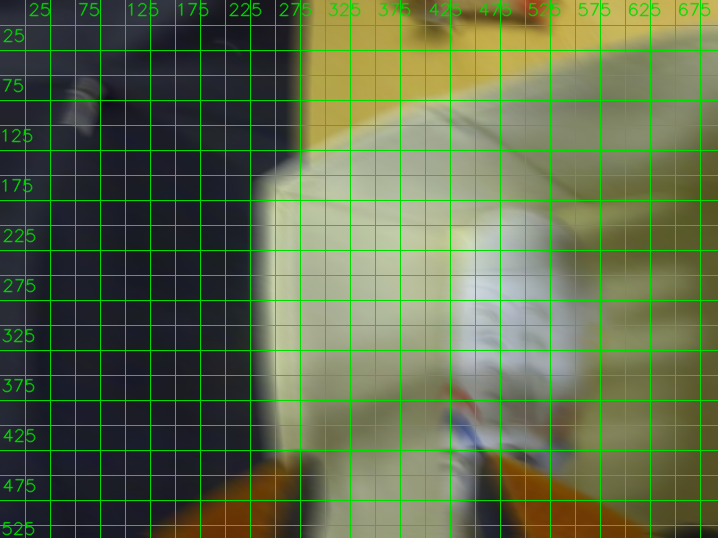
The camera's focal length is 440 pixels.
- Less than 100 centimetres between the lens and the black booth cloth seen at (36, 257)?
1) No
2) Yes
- 2
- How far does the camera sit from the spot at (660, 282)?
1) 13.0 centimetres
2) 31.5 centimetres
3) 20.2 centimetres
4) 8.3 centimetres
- 3
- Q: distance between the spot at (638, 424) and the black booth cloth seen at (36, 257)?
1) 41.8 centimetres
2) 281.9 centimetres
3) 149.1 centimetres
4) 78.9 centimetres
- 4
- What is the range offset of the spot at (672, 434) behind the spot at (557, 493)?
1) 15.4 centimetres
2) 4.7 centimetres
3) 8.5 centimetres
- 3
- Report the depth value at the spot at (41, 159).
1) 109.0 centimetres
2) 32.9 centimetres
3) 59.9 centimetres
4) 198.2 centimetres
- 3
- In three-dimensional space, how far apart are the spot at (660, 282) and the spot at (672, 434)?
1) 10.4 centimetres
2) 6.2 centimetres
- 1
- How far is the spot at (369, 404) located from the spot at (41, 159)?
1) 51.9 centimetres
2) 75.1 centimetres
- 2
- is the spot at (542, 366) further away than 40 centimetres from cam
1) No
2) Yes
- 1
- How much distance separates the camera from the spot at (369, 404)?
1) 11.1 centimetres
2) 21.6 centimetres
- 2
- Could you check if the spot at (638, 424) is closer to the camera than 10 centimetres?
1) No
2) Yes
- 1
